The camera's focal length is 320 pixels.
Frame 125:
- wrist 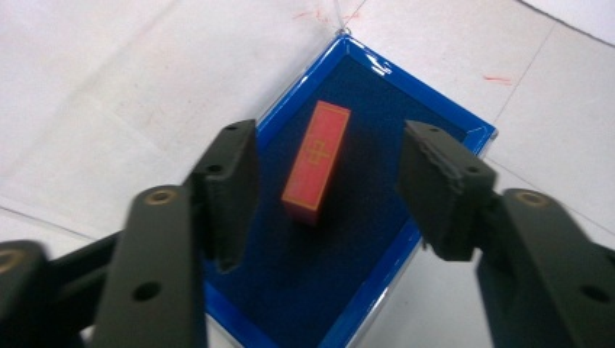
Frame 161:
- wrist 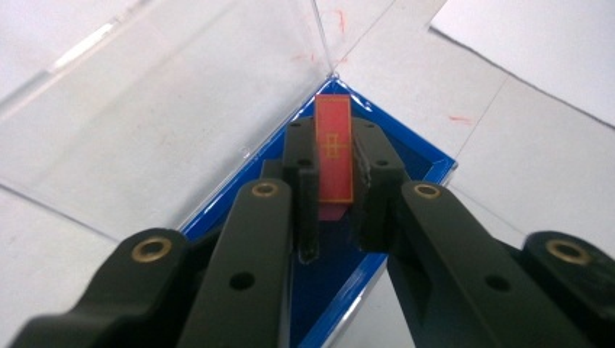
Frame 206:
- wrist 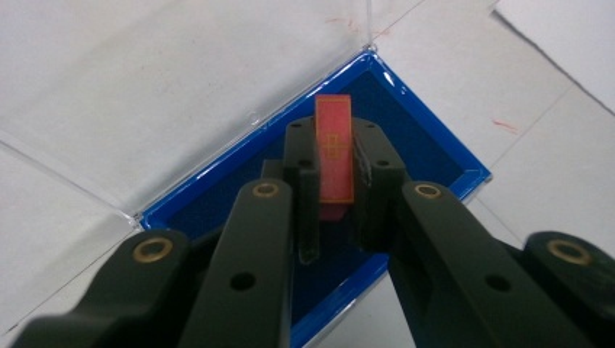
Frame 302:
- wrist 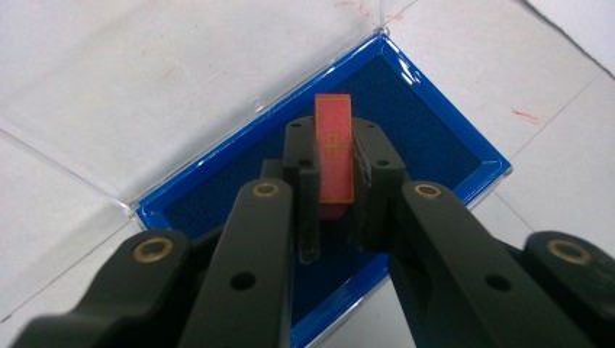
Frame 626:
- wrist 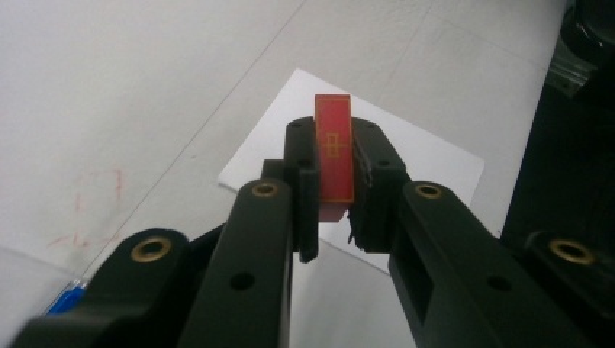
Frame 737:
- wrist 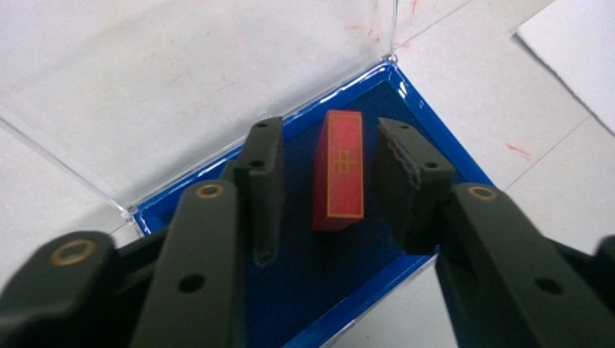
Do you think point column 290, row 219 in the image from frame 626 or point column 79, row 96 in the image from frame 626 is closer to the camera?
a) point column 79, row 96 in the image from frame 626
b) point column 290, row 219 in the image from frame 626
b

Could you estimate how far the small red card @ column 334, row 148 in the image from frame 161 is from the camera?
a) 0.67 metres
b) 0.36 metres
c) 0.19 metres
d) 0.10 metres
d

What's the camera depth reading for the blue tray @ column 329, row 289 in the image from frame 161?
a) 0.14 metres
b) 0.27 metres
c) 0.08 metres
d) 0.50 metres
a

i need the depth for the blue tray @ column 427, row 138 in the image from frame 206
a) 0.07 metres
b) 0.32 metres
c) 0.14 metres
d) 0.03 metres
c

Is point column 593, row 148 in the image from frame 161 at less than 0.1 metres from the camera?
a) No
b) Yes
a

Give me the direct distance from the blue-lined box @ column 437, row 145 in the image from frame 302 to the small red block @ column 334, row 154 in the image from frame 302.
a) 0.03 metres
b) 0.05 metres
b

